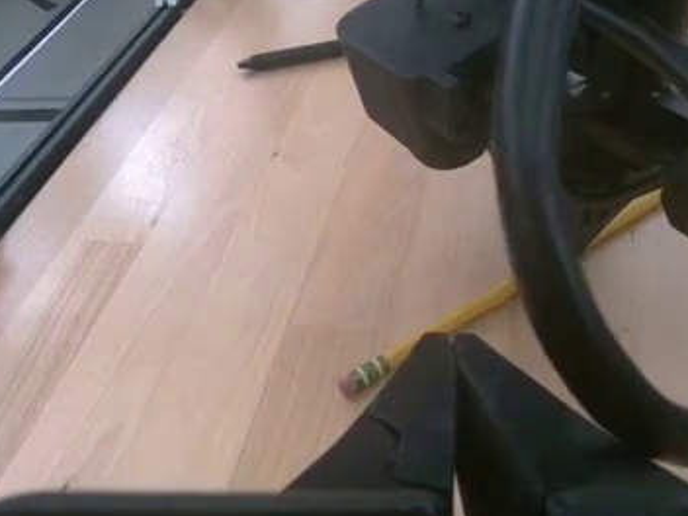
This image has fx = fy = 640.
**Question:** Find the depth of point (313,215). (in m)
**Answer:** 0.324

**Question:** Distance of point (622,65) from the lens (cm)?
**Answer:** 17.7

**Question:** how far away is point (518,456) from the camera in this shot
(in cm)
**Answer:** 6.8

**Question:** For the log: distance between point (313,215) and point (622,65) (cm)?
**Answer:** 17.8

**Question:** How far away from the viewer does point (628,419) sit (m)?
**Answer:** 0.069

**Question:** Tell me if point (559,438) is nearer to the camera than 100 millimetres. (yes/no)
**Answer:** Yes.

